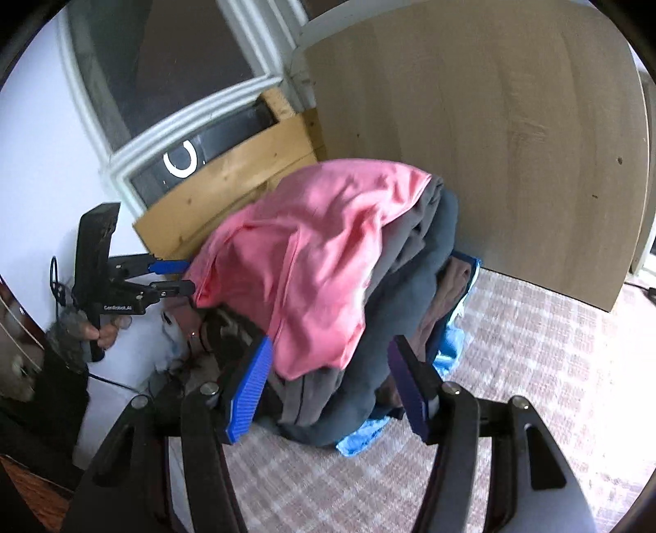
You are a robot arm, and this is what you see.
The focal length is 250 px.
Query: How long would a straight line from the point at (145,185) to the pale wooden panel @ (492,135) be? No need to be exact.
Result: roughly 592 millimetres
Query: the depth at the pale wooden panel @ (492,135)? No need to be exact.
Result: Roughly 241 millimetres.
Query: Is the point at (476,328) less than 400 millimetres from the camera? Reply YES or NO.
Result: YES
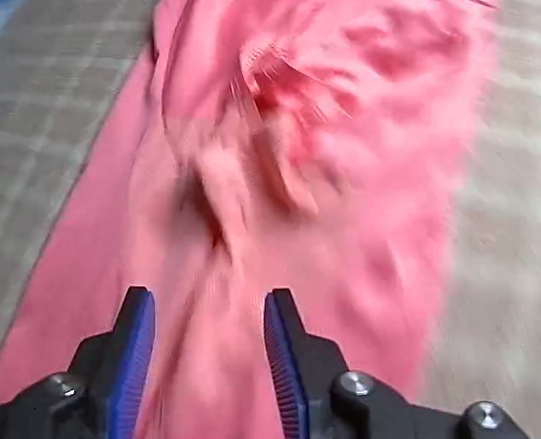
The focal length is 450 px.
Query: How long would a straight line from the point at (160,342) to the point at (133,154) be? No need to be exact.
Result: roughly 146 millimetres
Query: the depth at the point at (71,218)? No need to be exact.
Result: Roughly 318 millimetres.
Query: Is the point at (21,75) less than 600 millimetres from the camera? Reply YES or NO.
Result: YES
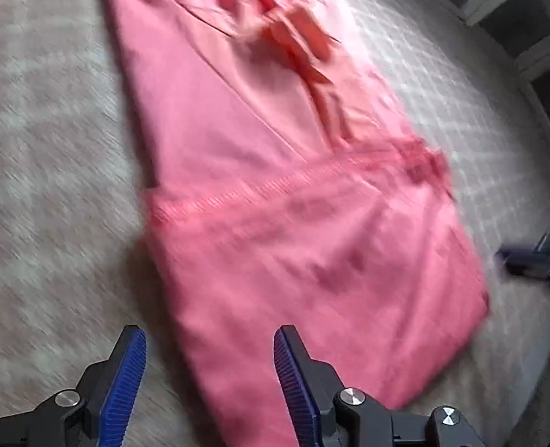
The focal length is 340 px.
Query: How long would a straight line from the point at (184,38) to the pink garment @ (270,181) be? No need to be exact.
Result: roughly 109 millimetres
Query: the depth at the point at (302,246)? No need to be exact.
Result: Roughly 165 millimetres.
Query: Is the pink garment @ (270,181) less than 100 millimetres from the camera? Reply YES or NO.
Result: NO
